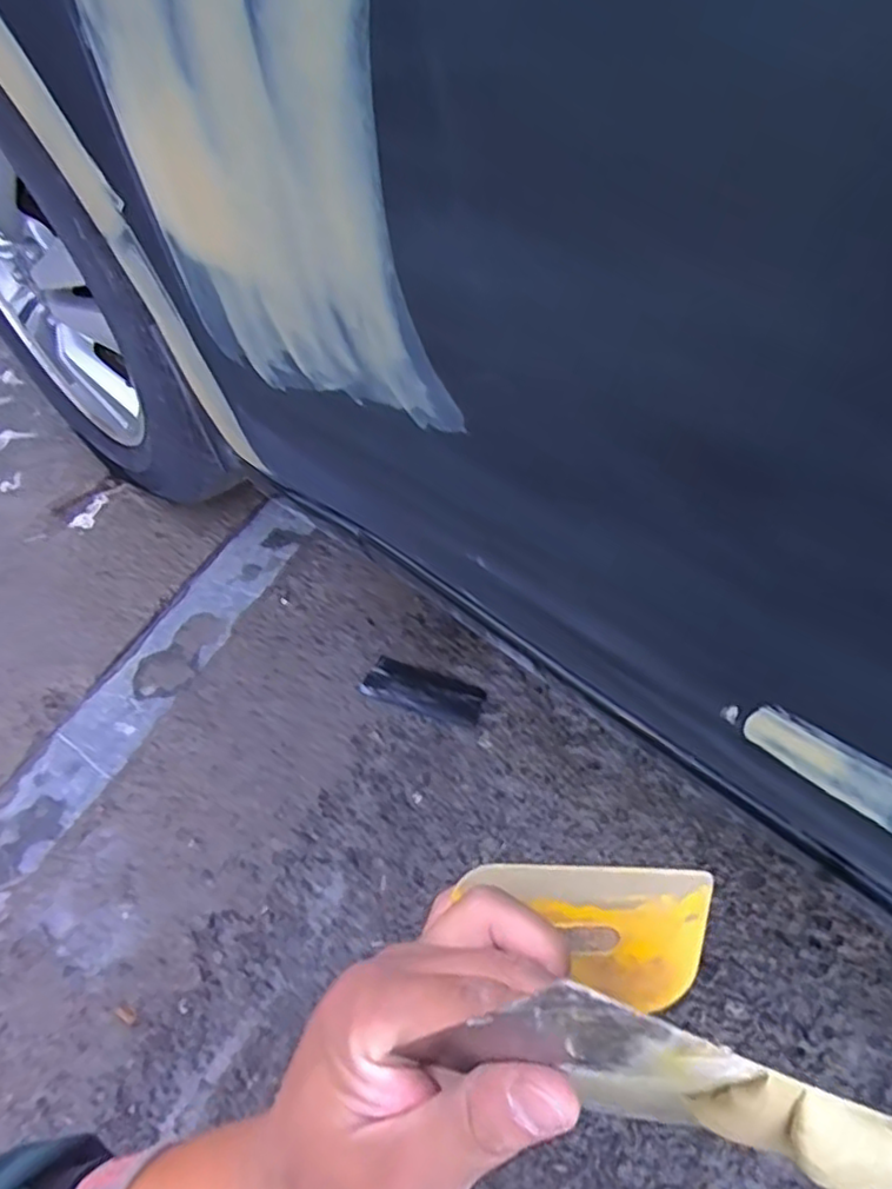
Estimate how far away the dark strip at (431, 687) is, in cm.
86.5
